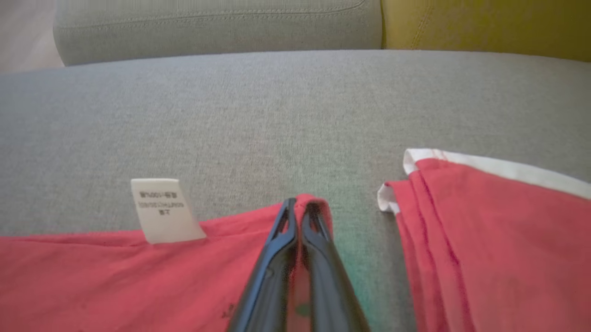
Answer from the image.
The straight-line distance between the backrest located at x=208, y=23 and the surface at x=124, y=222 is 32 centimetres.
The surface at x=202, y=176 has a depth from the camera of 15 centimetres.
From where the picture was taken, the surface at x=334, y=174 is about 14 centimetres away.
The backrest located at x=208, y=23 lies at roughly 33 centimetres from the camera.
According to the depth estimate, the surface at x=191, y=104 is 19 centimetres from the camera.
